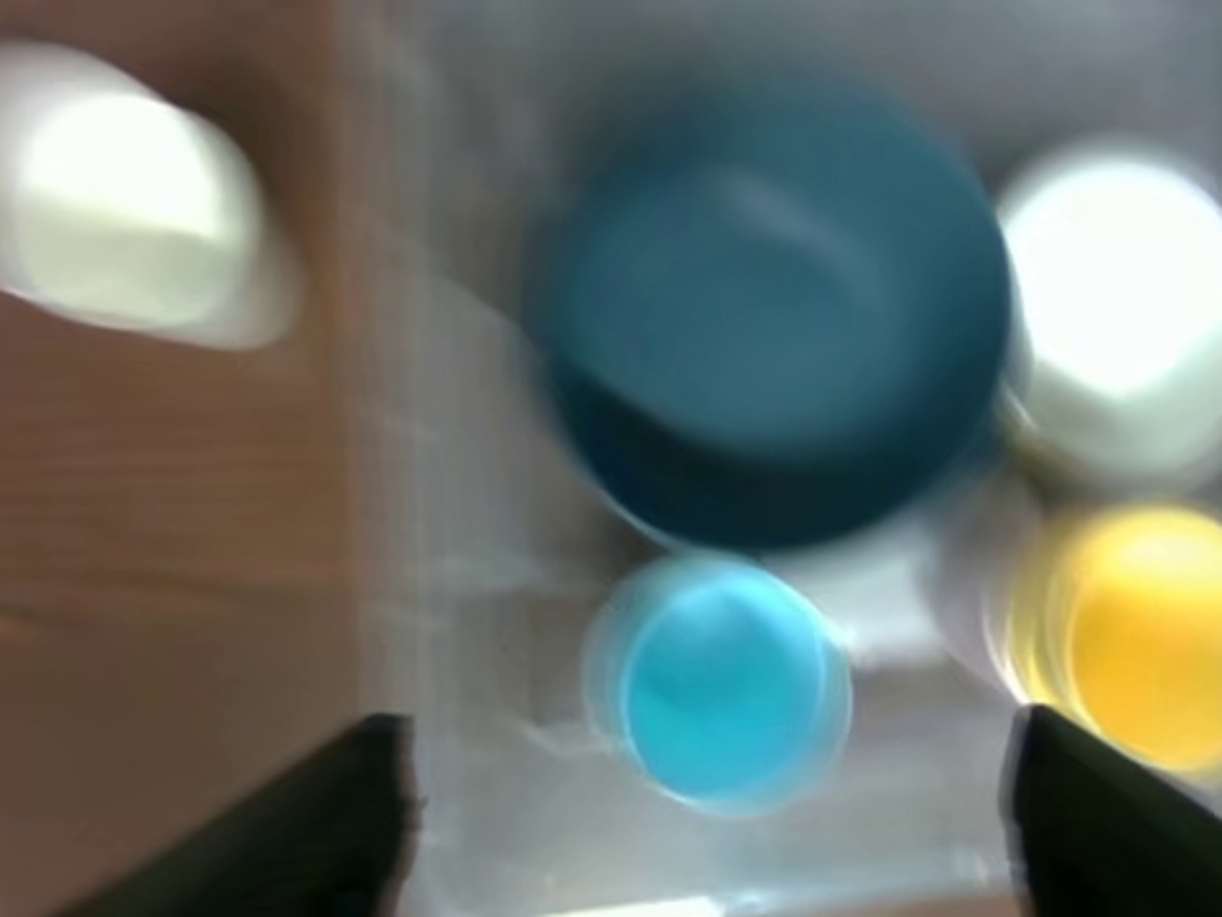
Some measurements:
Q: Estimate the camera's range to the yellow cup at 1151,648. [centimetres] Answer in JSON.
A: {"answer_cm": 26}
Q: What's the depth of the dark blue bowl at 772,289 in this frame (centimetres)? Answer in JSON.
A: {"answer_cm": 34}
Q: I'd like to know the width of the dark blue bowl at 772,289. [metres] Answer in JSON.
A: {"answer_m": 0.17}
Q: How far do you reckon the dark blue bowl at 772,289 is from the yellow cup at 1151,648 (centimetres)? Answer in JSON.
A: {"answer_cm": 19}
